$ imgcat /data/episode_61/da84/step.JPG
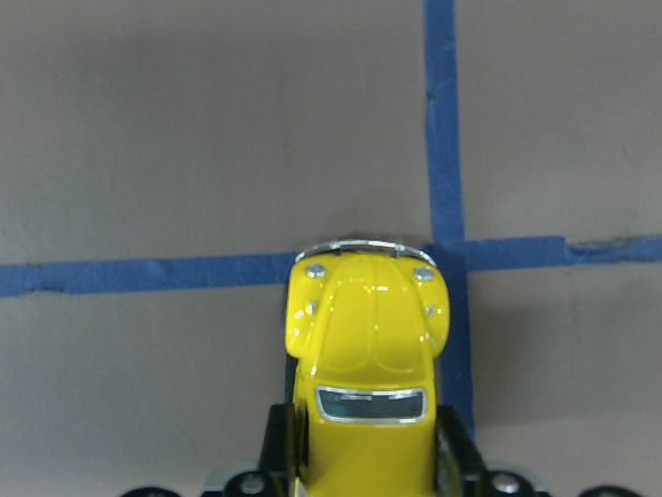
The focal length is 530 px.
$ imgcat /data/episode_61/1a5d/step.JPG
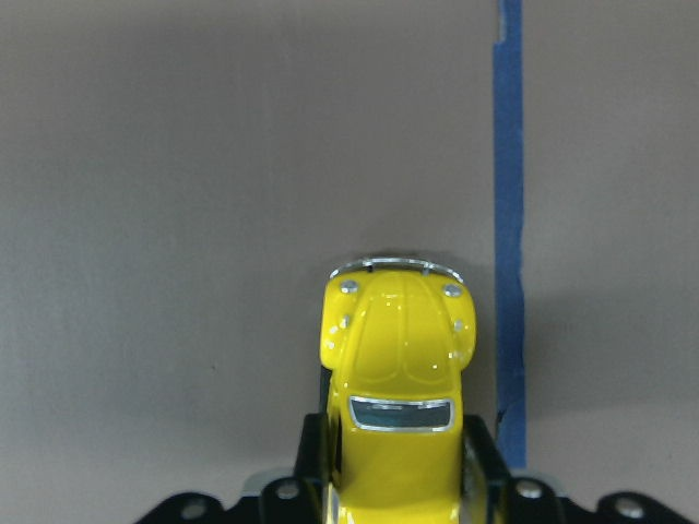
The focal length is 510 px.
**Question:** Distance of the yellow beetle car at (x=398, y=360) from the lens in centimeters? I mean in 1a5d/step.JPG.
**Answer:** 14.4 centimeters

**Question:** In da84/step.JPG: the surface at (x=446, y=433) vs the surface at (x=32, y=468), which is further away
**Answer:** The surface at (x=32, y=468)

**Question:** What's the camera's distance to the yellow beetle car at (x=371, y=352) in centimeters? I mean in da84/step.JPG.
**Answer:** 14.3 centimeters

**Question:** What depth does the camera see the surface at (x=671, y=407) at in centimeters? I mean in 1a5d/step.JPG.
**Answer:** 18.2 centimeters

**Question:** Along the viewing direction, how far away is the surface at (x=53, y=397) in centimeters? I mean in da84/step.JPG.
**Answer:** 16.8 centimeters

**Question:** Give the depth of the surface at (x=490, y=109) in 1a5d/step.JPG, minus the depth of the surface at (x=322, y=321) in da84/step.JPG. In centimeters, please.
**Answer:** 2.5 centimeters

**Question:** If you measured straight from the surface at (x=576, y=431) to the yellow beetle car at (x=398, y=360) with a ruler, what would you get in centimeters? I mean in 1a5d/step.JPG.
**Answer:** 8.3 centimeters

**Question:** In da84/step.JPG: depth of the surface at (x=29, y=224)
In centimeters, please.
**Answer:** 16.4 centimeters

